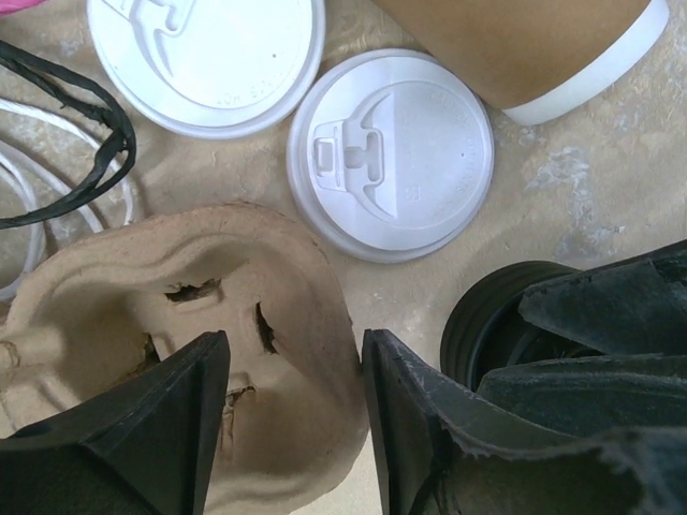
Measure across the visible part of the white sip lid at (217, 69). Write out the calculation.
Actual size ≈ 8.0 cm
Edge pixels: (105, 69), (317, 69)
Size in pixels = 317 − 105 = 212 px
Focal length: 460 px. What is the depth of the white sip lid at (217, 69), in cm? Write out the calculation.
Distance from the camera = focal length × actual size ÷ size in pixels = 460 × 8.0 ÷ 212 = 17.4 cm
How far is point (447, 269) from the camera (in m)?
0.220
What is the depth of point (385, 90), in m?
0.185
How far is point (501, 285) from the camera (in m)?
0.205
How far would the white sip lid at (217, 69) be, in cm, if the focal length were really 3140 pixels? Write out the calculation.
Distance from the camera = focal length × actual size ÷ size in pixels = 3140 × 8.0 ÷ 212 = 118.5 cm
